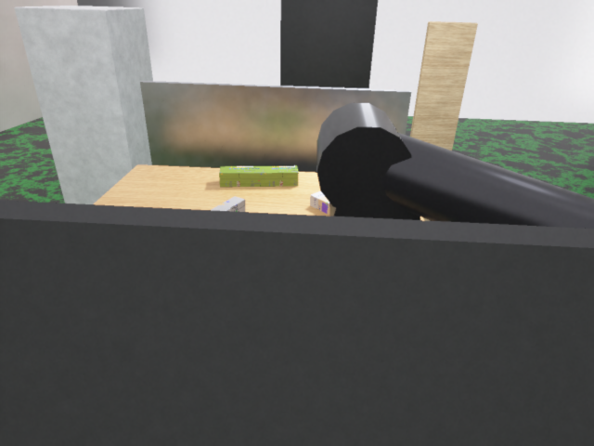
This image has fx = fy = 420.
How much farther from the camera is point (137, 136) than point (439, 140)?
Approximately 16.7 inches.
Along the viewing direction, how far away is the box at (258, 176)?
Approximately 41.3 inches.
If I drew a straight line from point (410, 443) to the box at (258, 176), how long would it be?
Approximately 33.0 inches.
